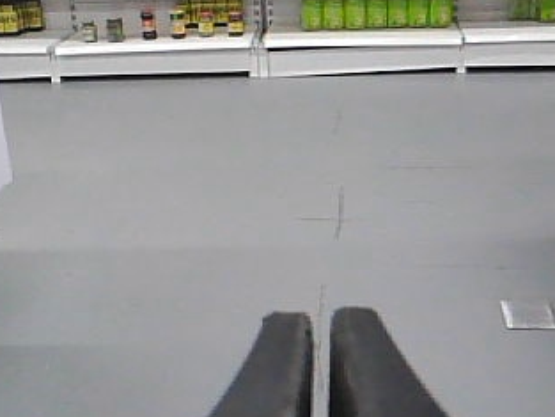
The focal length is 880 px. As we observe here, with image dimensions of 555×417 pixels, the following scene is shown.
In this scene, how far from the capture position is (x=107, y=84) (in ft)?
12.974

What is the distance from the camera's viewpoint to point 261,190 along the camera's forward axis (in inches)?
106.72

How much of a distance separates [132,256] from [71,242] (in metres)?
0.206

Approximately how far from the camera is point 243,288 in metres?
2.139

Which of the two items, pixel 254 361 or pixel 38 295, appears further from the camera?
pixel 38 295

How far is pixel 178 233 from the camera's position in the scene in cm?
244.0

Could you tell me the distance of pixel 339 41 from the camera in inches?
151.88

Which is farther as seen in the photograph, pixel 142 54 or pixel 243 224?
pixel 142 54

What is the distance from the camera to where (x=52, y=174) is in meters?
2.922

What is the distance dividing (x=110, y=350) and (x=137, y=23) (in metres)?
2.586

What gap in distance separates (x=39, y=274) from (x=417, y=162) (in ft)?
4.151

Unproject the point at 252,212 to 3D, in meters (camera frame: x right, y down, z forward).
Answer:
(-0.074, 0.010, 2.558)

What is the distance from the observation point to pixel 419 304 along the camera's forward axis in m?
2.032

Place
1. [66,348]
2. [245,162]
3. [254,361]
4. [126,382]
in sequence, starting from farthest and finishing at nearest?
[245,162], [66,348], [126,382], [254,361]

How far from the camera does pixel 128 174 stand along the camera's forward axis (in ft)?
9.478

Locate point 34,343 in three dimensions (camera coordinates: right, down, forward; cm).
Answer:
(-52.7, 29.1, 195.7)

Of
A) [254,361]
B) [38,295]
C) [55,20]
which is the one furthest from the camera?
[55,20]

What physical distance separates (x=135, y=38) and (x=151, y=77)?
0.814ft

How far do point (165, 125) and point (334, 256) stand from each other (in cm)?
129.1

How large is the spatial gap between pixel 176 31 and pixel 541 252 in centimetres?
227.1

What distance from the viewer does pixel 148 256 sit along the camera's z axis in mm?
2322

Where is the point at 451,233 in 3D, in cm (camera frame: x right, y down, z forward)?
(46.8, 6.8, 236.2)

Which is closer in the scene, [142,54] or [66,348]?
[66,348]
